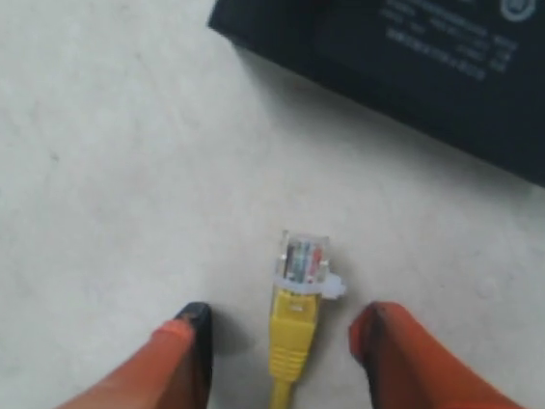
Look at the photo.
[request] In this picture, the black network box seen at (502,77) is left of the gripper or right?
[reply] Right, I think.
